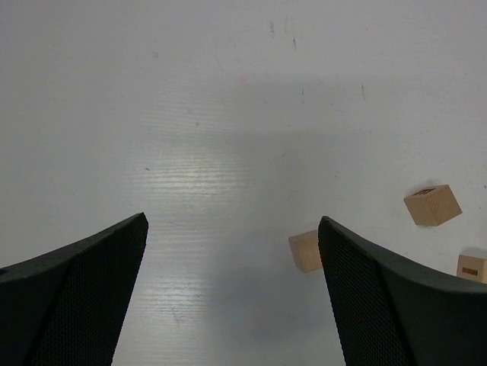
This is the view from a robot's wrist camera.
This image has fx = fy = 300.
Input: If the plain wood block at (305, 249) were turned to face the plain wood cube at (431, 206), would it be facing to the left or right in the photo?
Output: Right
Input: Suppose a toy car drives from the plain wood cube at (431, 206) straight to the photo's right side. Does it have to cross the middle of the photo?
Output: No
